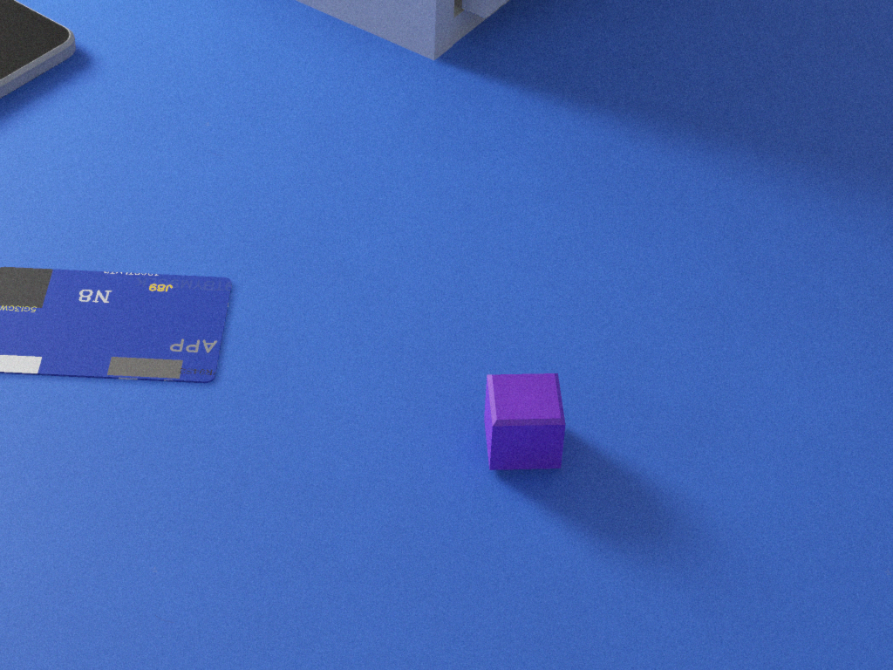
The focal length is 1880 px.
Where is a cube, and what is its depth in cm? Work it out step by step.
Pixel: (524, 421)
Edge pixels: (524, 374), (525, 469)
Apparent span = √((525 - 524)² + (469 - 374)²) = 95 px
True span ≈ 3.1 cm
Depth = focal length × true span / apparent span = 1880 × 3.1 / 95 = 61.3 cm
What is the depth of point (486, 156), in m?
0.74
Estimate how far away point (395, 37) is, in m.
0.79
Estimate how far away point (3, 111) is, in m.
0.75
